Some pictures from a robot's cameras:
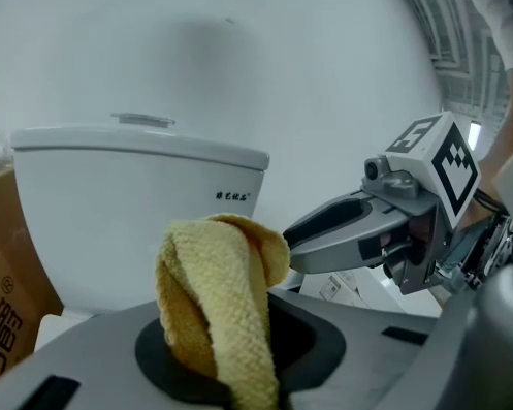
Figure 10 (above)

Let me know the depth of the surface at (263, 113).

~15.3 in

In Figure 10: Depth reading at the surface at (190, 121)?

~12.4 in

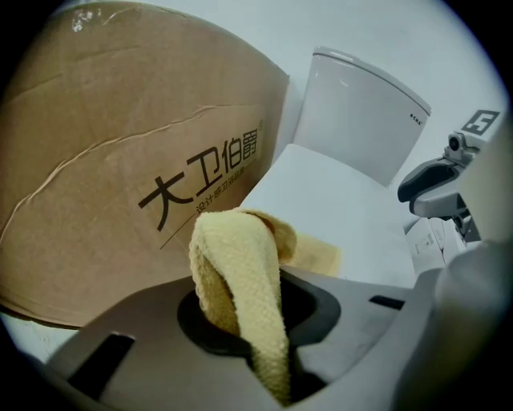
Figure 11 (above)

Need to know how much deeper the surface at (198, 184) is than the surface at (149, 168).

~3.8 in

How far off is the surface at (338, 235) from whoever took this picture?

~6.4 in

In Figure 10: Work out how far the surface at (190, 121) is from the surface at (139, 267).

~12.5 in

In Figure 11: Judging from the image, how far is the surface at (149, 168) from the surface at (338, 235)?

~10.7 in

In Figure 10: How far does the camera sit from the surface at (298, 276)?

~31.6 in

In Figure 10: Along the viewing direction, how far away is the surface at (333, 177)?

~24.2 in

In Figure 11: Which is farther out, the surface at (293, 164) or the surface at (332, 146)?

the surface at (332, 146)

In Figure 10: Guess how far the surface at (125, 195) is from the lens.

~5.5 in

